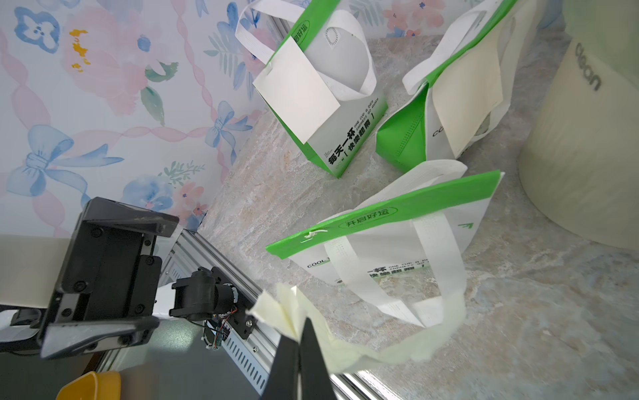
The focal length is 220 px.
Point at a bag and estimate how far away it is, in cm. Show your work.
Location: (329, 115)
Opposite edges: (265, 100), (371, 61)
Apparent size = sqrt((371 - 265)^2 + (100 - 61)^2) = 113 px
Physical size: about 19.4 cm
Distance = focal length * physical size / apparent size = 220 * 19.4 / 113 = 37.8 cm
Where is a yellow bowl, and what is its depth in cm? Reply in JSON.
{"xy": [94, 386], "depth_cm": 61.5}
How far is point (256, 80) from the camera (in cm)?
33.9
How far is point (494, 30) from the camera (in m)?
0.222
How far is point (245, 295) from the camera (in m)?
0.542
